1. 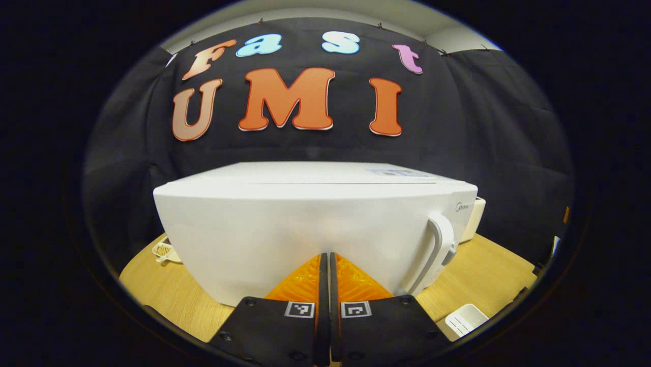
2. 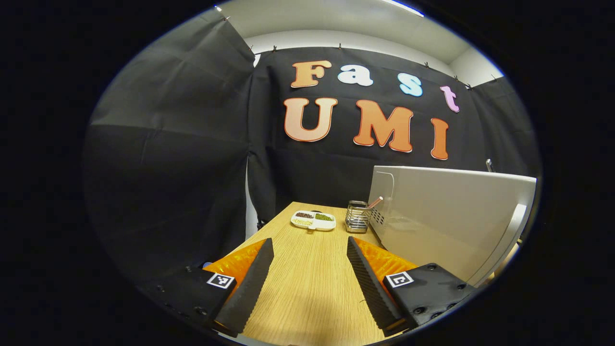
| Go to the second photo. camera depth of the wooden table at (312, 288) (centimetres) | 20.2 |
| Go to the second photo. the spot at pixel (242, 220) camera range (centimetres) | 86.6 |
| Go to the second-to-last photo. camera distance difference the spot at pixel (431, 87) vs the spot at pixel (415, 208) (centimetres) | 42.7 |
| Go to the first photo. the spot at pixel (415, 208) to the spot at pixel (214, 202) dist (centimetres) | 18.6 |
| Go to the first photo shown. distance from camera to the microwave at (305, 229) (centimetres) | 13.2 |
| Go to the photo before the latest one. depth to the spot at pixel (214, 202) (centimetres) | 11.5 |
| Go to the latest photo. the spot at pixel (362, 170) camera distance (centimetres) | 82.4 |
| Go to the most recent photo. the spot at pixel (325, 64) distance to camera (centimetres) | 79.2 |
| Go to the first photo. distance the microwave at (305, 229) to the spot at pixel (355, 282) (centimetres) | 6.3 |
